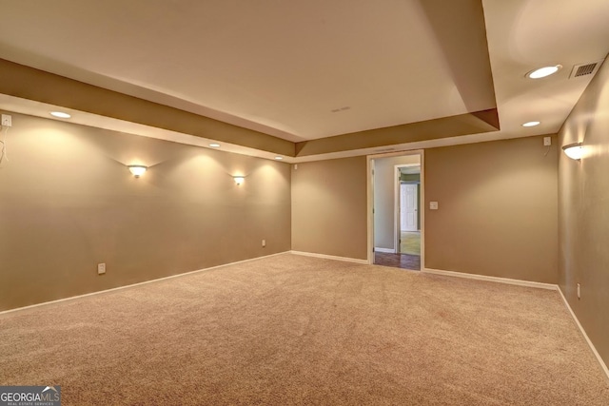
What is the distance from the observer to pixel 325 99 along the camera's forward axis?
347cm

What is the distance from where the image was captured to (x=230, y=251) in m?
5.35

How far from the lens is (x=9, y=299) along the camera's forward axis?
118 inches

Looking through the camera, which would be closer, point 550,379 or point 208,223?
point 550,379

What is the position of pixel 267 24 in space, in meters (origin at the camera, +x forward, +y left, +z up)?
(1.99, 0.27, 1.31)

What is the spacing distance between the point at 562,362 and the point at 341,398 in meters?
1.81

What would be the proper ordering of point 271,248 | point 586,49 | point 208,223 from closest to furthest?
point 586,49
point 208,223
point 271,248

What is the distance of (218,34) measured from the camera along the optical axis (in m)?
2.12

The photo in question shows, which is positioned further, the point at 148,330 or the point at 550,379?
the point at 148,330

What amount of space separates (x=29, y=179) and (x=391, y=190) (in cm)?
665

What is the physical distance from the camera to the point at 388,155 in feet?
17.3

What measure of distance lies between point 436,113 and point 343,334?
3337 millimetres

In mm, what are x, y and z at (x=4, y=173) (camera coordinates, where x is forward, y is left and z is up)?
(2945, 3236, 318)

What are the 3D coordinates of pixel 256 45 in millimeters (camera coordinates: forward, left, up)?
(2262, 398, 1308)

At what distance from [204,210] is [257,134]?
169 centimetres

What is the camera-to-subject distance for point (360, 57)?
8.09 feet

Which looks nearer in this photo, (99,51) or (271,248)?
(99,51)

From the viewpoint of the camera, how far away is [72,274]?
134 inches

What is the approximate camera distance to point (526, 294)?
145 inches

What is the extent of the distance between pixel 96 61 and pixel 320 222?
4.72 metres

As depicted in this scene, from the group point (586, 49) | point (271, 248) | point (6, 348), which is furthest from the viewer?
point (271, 248)

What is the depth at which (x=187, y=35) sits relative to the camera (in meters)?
2.13

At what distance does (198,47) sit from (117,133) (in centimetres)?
232
